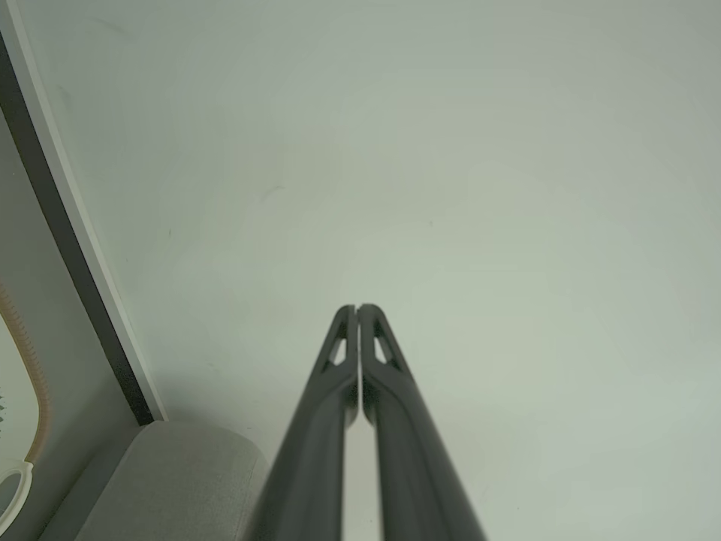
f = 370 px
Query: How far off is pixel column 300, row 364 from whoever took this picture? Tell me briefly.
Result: 70.8 centimetres.
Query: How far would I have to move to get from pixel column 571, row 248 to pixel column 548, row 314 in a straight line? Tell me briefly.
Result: Approximately 12.8 centimetres.
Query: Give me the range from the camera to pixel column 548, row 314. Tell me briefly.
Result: The camera is 65.4 centimetres from pixel column 548, row 314.
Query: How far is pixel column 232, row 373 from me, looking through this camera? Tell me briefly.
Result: Roughly 72.2 centimetres from the viewpoint.
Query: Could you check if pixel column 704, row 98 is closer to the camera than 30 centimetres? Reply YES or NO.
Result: NO
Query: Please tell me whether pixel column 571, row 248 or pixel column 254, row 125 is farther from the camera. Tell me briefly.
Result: Pixel column 571, row 248 is farther.
